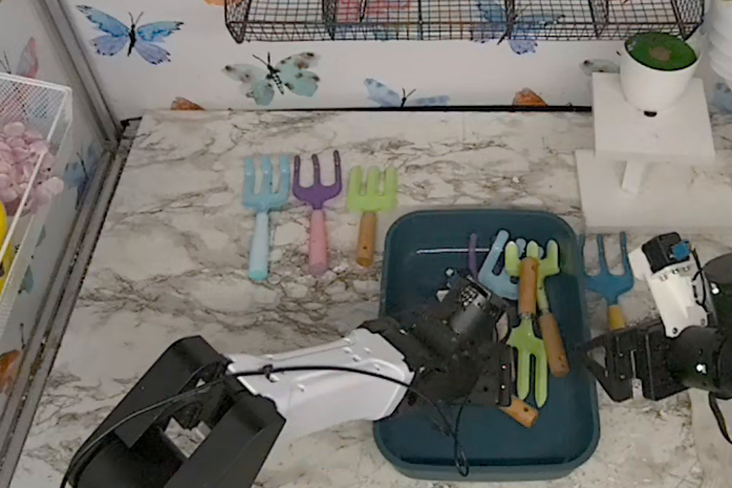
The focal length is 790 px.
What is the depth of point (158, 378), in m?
0.507
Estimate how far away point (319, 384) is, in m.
0.570
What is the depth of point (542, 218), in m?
1.033
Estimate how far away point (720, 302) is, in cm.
65.3
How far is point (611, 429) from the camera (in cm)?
92.5
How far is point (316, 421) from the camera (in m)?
0.572
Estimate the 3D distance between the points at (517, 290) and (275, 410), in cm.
55.2
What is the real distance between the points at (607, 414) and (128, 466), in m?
0.600
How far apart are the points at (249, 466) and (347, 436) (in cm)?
45.2
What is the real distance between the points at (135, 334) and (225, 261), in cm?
14.7
